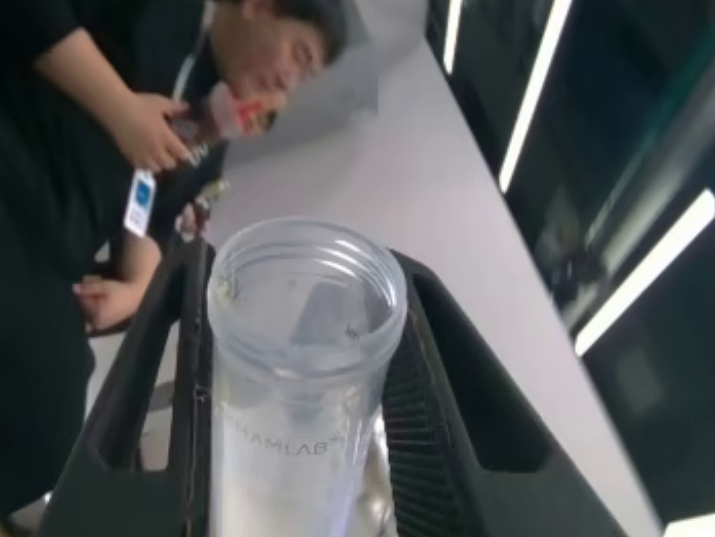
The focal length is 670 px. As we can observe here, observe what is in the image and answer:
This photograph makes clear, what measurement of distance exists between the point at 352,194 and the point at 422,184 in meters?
0.373

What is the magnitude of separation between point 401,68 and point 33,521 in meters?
3.197

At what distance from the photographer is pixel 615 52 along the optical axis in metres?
4.954

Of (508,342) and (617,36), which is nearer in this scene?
(508,342)

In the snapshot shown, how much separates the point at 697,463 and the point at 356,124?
11.830 feet

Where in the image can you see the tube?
[298, 416]

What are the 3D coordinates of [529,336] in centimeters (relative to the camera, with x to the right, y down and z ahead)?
(79.0, 32.5, 332.6)

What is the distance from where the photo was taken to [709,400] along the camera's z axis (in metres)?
4.977

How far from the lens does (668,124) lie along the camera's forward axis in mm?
4067

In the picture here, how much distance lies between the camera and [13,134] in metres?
0.904

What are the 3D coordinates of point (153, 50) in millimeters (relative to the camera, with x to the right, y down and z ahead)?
(-336, -359, 1072)

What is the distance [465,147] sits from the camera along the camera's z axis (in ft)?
12.476

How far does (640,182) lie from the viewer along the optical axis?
4.418 meters

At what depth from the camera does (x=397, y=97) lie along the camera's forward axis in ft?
13.019

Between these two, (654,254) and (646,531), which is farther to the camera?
(654,254)

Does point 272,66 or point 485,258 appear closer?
point 272,66

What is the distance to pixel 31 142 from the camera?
924 millimetres

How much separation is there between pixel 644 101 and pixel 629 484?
9.110ft
